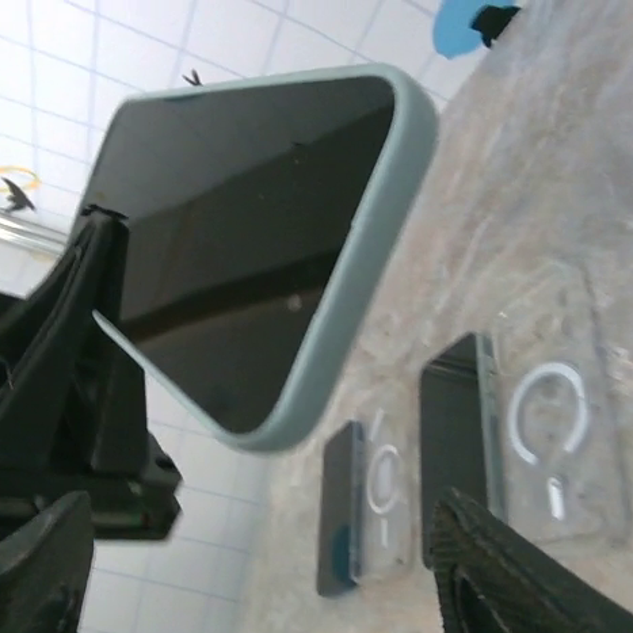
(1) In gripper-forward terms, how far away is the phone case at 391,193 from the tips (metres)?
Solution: 0.016 metres
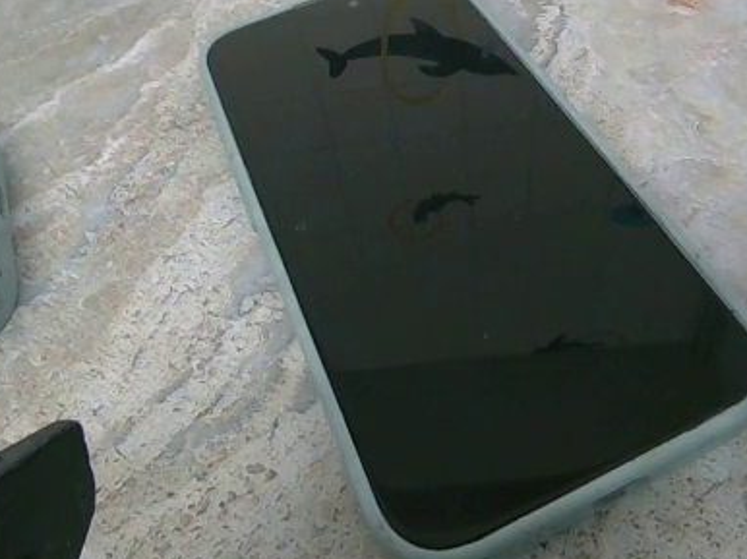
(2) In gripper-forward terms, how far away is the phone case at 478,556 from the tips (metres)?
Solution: 0.007 metres
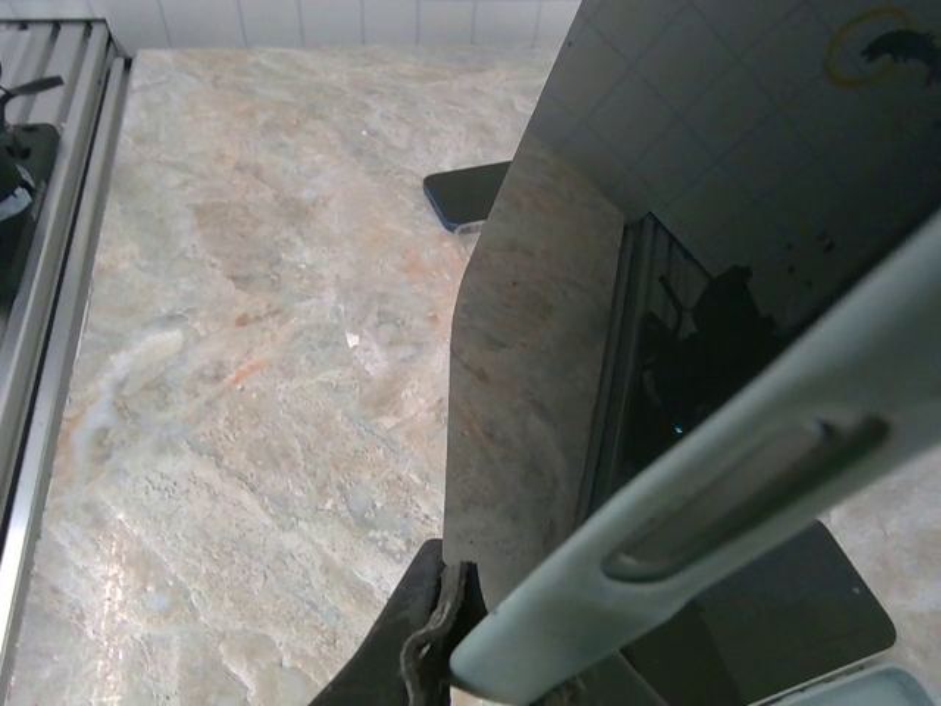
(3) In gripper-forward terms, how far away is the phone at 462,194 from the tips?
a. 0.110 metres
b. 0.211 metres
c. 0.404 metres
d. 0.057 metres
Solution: c
